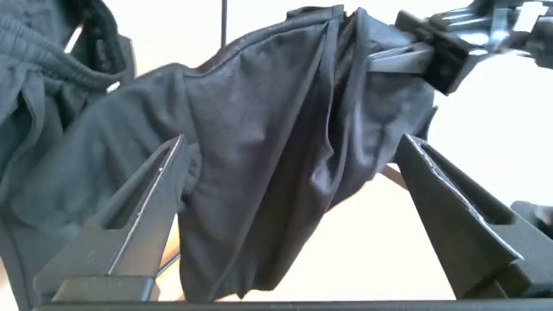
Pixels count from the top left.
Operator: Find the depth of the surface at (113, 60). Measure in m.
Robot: 0.433 m
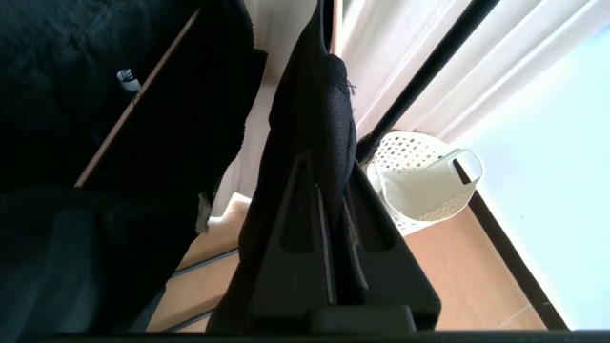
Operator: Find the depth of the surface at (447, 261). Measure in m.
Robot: 1.366 m
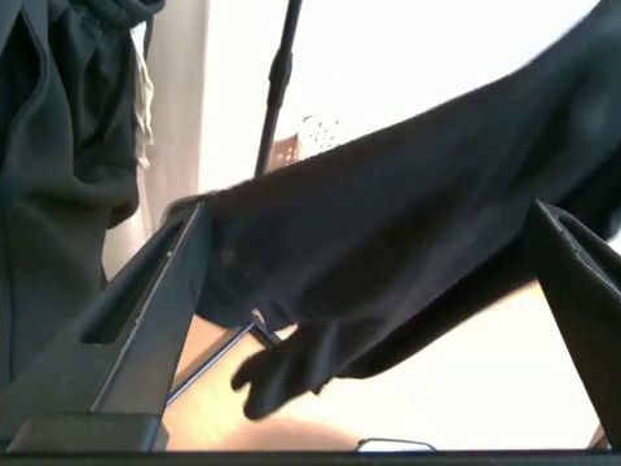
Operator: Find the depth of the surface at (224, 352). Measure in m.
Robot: 1.189 m
